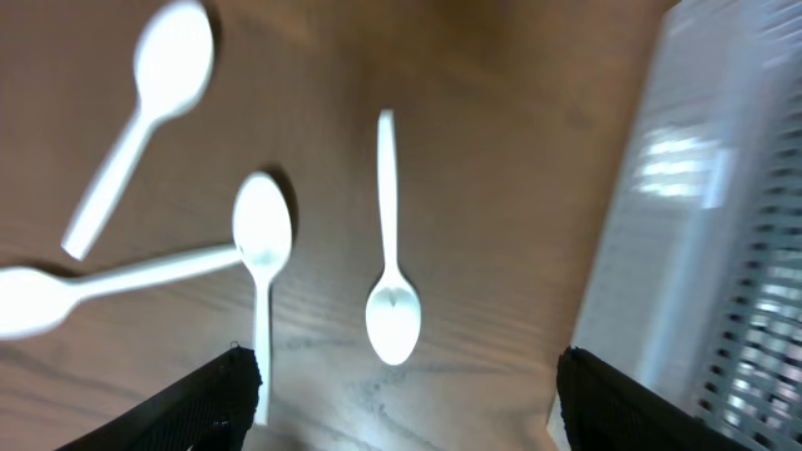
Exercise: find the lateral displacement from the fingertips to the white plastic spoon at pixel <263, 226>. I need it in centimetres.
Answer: That's 8.8 centimetres left.
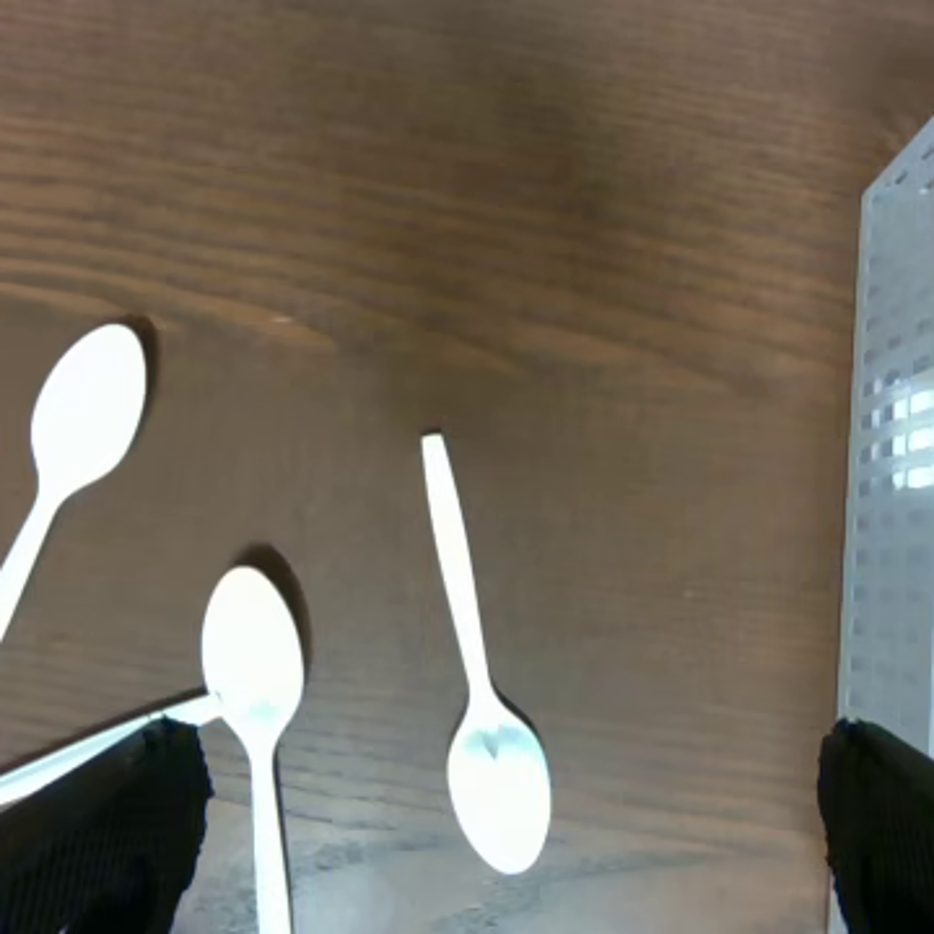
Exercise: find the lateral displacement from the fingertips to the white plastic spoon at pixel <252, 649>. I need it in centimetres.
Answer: That's 9.3 centimetres left.
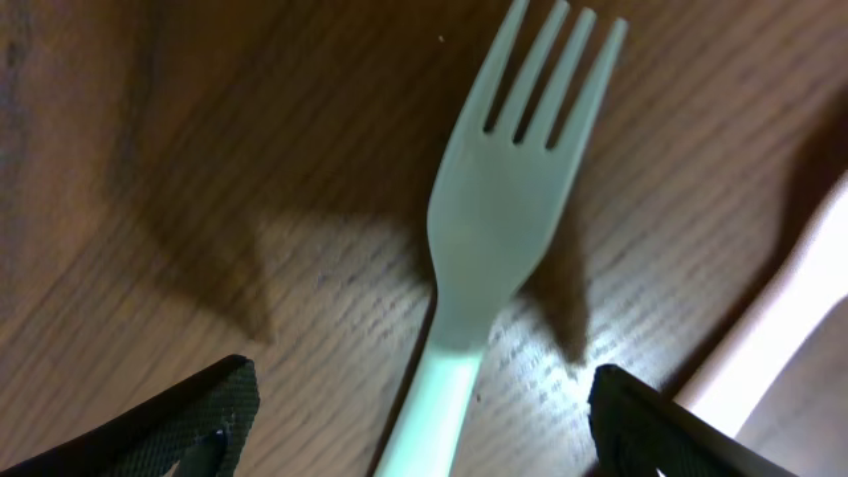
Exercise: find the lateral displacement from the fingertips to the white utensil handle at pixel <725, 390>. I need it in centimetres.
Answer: That's 7.4 centimetres right.
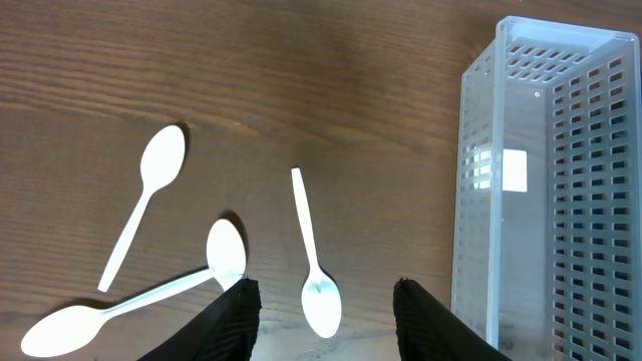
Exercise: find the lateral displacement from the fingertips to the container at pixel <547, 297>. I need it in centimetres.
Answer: That's 23.6 centimetres right.
